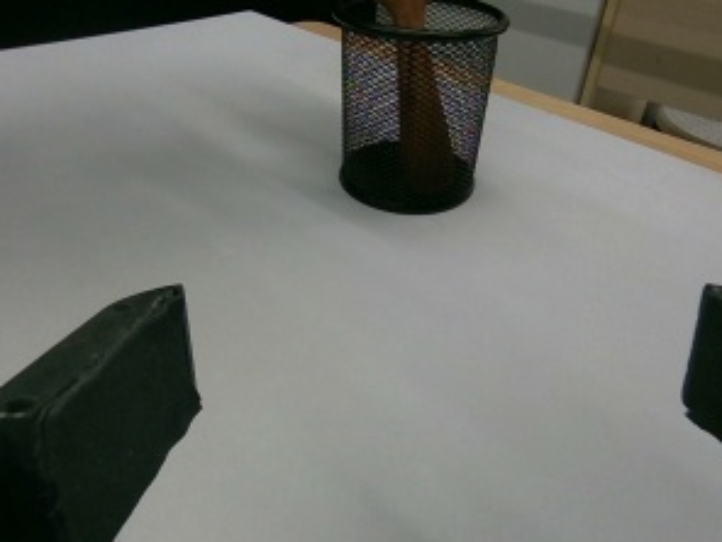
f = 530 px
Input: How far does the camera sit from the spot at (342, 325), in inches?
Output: 9.0 in from the camera.
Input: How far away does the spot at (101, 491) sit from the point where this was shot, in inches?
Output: Close to 2.6 in.
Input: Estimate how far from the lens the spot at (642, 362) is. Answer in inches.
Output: I'd estimate 8.5 in.
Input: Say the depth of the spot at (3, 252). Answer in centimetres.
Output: Roughly 26.0 cm from the viewpoint.
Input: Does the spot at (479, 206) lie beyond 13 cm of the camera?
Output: Yes
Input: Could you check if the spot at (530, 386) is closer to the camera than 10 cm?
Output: No
